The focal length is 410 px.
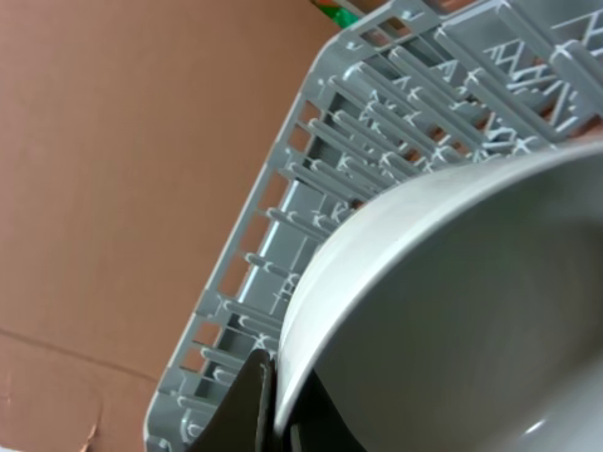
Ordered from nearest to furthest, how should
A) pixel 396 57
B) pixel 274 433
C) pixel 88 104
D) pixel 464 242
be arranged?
pixel 274 433 < pixel 464 242 < pixel 396 57 < pixel 88 104

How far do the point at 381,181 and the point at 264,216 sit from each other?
0.470 ft

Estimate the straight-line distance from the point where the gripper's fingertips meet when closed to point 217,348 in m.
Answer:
0.385

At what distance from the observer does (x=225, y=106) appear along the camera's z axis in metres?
0.622

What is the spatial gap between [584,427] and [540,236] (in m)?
0.058

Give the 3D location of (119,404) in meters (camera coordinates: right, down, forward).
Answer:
(-0.280, 0.276, 0.610)

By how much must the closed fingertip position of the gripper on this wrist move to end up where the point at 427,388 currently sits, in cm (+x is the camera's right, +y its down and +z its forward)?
(4.4, 1.5, 2.9)

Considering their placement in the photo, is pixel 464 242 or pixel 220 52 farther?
pixel 220 52

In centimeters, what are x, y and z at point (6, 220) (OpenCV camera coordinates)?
(-39.3, -0.8, 51.8)

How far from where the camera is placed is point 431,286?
0.115 m

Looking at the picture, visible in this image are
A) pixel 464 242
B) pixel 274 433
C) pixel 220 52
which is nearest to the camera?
pixel 274 433

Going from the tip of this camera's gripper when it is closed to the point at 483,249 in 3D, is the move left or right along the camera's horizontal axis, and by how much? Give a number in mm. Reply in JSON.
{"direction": "right", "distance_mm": 56}

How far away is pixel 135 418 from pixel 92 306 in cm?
19.5

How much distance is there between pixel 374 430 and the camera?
0.120 m

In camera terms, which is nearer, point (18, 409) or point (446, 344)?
point (446, 344)

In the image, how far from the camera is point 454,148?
0.351 m

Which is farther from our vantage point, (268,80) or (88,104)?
(268,80)

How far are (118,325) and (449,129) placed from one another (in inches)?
20.66

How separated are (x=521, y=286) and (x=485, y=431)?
46 mm

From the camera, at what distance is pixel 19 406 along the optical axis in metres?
0.551

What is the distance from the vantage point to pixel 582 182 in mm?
102

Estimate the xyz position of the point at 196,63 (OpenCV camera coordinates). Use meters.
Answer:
(-0.156, -0.241, 0.596)

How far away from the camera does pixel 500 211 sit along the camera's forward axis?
109 mm

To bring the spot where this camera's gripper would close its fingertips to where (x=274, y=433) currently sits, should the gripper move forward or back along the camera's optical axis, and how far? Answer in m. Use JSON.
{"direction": "back", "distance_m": 0.029}

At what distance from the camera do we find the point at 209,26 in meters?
0.597

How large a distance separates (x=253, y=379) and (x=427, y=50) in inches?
15.31

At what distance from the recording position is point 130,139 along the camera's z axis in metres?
0.570
